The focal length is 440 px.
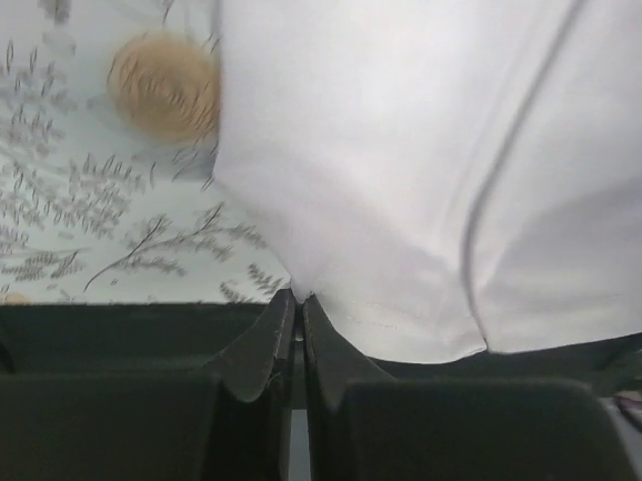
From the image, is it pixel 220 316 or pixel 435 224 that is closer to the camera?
pixel 435 224

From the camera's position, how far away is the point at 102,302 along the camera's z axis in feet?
0.711

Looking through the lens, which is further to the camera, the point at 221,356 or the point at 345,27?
the point at 345,27

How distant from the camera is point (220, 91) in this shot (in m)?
0.155

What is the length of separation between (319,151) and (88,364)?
0.192 m

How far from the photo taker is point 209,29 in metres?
0.140

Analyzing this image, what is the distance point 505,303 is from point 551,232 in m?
0.040

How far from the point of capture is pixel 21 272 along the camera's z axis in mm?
195

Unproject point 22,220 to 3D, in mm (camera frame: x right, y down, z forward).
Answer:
(-126, -9, 177)

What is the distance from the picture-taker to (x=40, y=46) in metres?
0.135

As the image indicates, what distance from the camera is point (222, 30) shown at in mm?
141

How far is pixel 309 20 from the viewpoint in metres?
0.143

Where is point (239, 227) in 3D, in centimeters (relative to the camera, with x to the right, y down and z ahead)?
(-3.7, -0.6, 19.7)

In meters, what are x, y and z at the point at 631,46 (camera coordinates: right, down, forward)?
(0.112, -0.070, 0.163)

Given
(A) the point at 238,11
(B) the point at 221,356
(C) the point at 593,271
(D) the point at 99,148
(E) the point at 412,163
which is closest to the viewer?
(B) the point at 221,356

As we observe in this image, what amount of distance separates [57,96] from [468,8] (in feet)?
0.469

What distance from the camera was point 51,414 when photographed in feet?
0.099

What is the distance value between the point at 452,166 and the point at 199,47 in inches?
4.30

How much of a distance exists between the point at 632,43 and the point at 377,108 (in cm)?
9.4

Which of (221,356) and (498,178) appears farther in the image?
(498,178)

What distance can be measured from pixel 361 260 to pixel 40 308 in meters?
0.163

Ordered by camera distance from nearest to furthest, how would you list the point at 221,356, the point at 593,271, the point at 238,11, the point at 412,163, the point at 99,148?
the point at 221,356 < the point at 238,11 < the point at 99,148 < the point at 412,163 < the point at 593,271

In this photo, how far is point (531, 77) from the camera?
0.166 metres
